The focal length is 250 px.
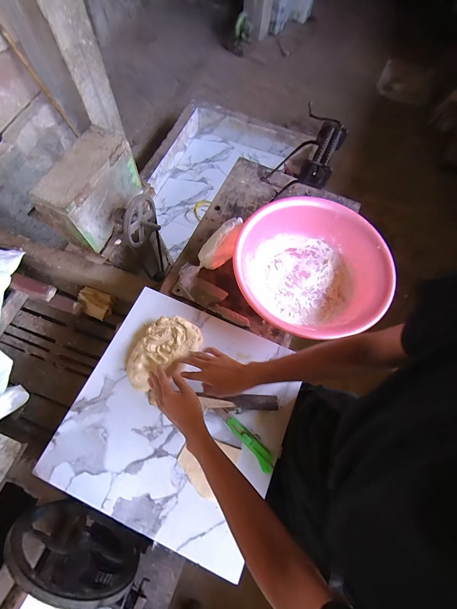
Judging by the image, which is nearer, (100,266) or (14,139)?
(100,266)

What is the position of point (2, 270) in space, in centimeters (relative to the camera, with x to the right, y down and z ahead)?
(-77.3, -11.7, 84.9)

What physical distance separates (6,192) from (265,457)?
164.6 centimetres

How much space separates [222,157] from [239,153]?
0.565 feet

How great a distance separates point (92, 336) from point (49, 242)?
95.3 cm

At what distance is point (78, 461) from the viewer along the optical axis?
559 mm

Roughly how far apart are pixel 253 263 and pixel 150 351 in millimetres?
383

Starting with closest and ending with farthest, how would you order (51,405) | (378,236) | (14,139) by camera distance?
(378,236)
(51,405)
(14,139)

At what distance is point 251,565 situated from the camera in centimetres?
31.4

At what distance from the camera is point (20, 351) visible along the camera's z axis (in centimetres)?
100.4

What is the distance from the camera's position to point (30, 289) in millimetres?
838

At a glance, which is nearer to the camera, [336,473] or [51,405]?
[336,473]

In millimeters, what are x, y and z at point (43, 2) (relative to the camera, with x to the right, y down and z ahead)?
(-761, -1243, 1020)

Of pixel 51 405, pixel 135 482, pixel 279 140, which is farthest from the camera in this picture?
pixel 279 140

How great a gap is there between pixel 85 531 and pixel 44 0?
185.2cm

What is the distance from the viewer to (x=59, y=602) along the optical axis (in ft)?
1.270

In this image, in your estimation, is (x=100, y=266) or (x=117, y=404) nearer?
(x=117, y=404)

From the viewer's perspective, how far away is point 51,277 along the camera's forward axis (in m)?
1.130

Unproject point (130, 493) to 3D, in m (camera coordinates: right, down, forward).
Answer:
(-0.214, 0.414, 0.542)

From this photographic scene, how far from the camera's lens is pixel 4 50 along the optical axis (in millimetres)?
1141

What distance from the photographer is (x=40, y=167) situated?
1361 millimetres

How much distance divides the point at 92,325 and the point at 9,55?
1340 millimetres

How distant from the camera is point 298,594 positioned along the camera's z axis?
0.894 ft
